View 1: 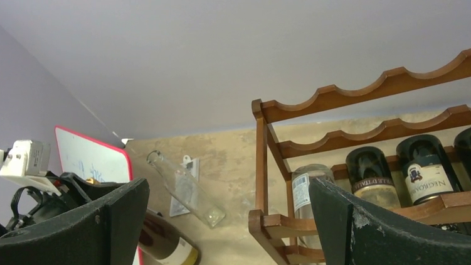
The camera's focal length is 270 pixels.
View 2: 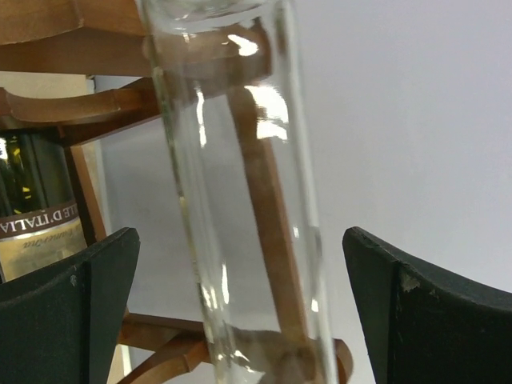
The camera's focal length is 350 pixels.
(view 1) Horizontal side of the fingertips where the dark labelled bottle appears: right
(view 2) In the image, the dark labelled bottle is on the left.
